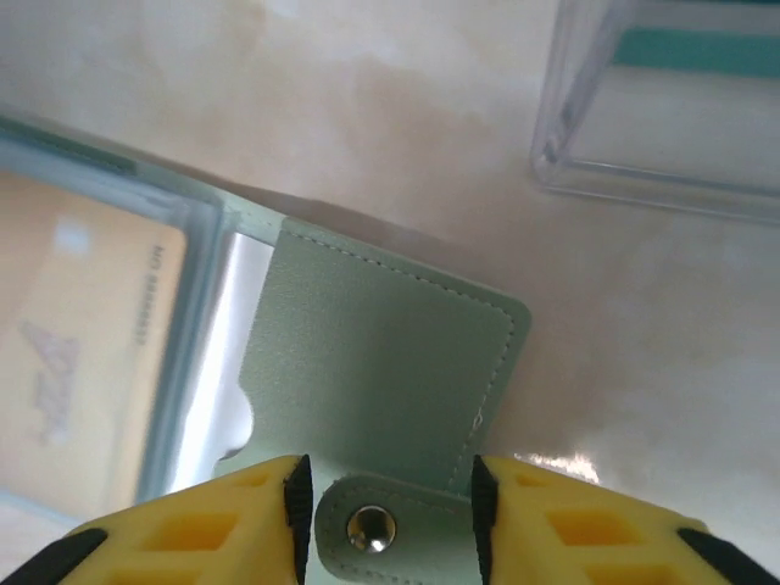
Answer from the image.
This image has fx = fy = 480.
the teal card at column 701, row 51 along-axis offset from the gripper tips: 34 millimetres
the teal card at column 701, row 51 side relative to gripper (left/right): right
hand-cam up/down offset from the gripper's centerline to the teal card at column 701, row 51: up by 75 millimetres
